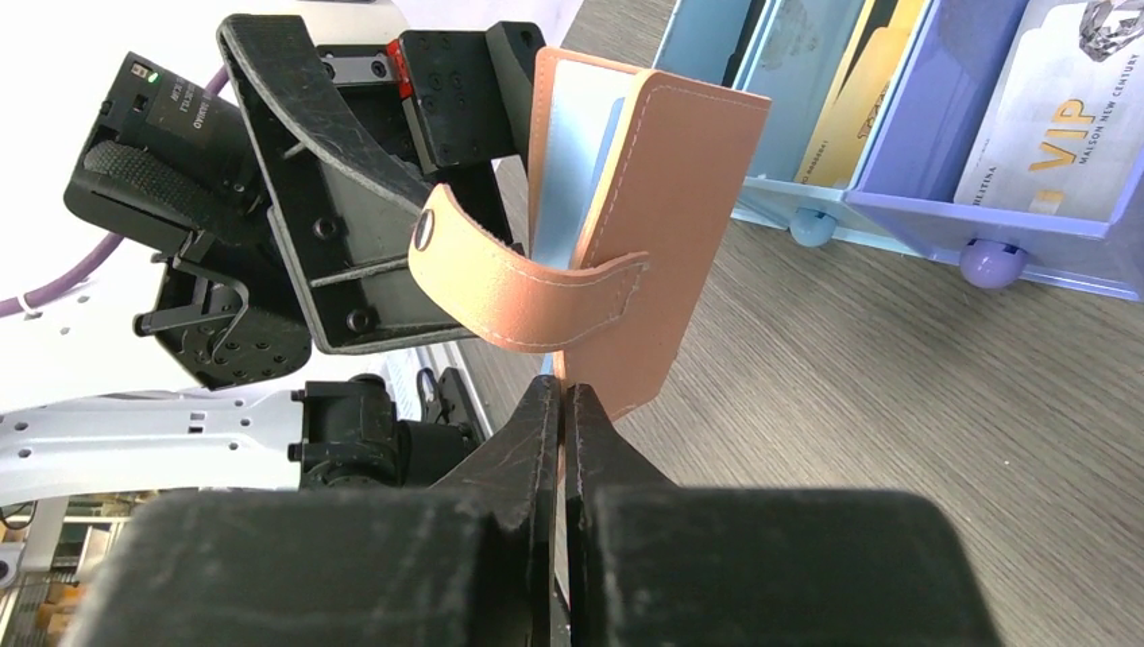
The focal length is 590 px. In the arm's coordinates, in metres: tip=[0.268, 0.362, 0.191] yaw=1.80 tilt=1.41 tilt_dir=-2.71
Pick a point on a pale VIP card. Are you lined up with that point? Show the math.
Pale VIP card: at (1058, 147)
Going straight down, the gripper lands at: (880, 472)
Offset right in the image ≈ 0.097 m
Offset up in the image ≈ 0.099 m
Image right, in the arm's axes = (cos(yaw), sin(yaw)) = (cos(1.80), sin(1.80)) = (-0.227, 0.974)
Image up, in the arm's axes = (-sin(yaw), cos(yaw)) = (-0.974, -0.227)
Move = offset right · image right + offset up · image up = 0.097 · (-0.227, 0.974) + 0.099 · (-0.974, -0.227) = (-0.118, 0.072) m
New position = tip + move = (0.268, 0.362) + (-0.118, 0.072) = (0.150, 0.434) m
Length of the move = √((-0.118)² + 0.072²) = 0.138 m
Lined up (within 0.02 m)? 0.138 ≥ 0.02, so no
